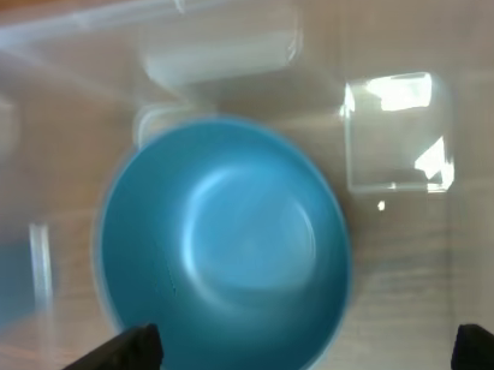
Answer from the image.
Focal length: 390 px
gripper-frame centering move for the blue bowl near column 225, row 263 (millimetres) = 57 to the left; 90 down
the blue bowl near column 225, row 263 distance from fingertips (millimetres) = 203
